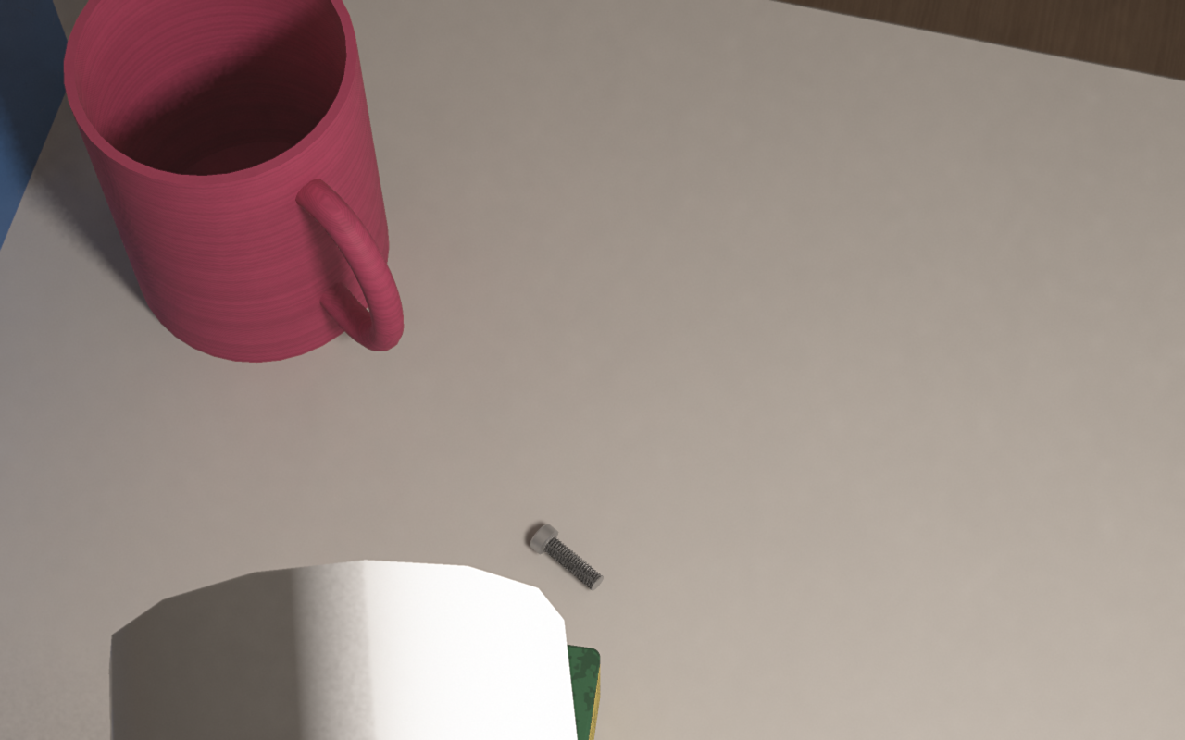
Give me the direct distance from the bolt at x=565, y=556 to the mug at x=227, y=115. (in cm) They're about 18.9 cm apart.
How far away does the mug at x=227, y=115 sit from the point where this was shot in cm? Around 76.3 cm.
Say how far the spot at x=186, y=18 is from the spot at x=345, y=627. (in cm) Roughly 43.5 cm in a straight line.
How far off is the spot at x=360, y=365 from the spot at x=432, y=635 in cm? It comes to 44.1 cm.
